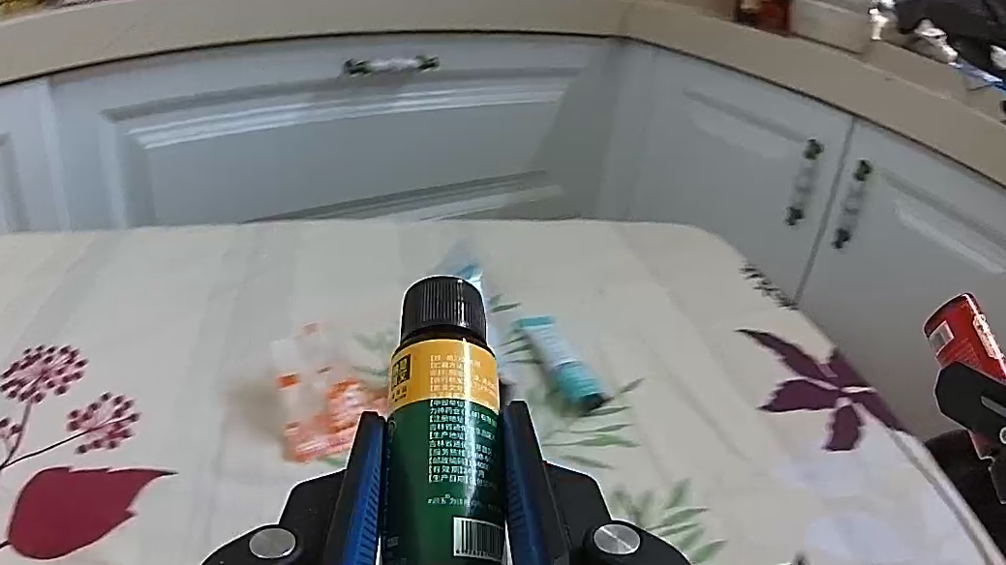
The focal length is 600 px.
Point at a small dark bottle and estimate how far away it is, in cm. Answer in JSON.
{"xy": [442, 512], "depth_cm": 9.5}
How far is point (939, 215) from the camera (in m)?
0.50
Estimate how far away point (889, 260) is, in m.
0.57
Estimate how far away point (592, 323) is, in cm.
36.5
